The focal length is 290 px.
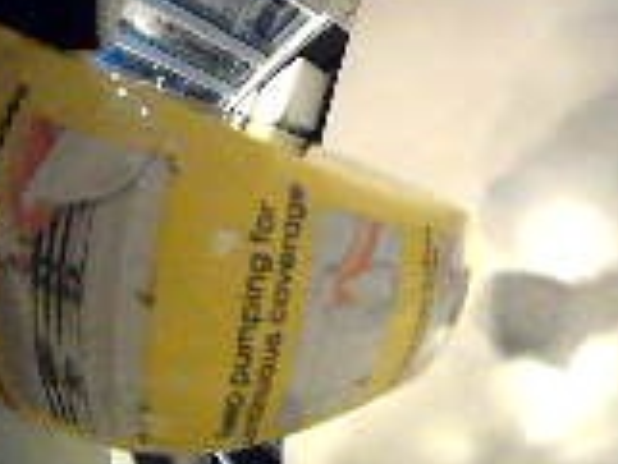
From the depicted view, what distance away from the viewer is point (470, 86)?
0.805 feet

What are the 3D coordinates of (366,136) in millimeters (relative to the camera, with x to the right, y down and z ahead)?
(73, -130, 376)

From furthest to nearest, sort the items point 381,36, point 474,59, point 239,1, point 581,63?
1. point 239,1
2. point 381,36
3. point 474,59
4. point 581,63

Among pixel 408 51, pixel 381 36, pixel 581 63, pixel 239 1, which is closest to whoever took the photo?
pixel 581 63

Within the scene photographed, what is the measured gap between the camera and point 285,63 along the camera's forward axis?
222.1 centimetres

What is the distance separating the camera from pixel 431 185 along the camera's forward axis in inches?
10.47

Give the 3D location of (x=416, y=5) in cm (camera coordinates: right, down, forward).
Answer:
(14.3, -36.1, 35.6)

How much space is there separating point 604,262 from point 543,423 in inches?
4.94

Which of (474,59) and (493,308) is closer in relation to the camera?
(493,308)

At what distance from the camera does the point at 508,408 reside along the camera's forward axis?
162 mm

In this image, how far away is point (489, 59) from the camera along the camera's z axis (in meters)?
0.23

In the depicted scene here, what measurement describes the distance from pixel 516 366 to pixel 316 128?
181.0 centimetres

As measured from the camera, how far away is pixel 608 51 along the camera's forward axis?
12.1cm

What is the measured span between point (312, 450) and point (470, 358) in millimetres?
273

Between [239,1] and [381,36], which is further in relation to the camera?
[239,1]

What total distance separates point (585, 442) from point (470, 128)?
28.7 centimetres

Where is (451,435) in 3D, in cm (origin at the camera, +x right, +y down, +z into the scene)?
(10.5, 17.7, 19.6)

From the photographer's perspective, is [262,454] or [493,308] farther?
[262,454]

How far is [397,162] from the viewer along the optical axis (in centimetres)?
31.6

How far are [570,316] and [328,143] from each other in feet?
1.32

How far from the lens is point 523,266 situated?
0.18 m

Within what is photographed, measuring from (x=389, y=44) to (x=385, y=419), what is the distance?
50.3 centimetres

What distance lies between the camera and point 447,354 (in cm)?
21.8
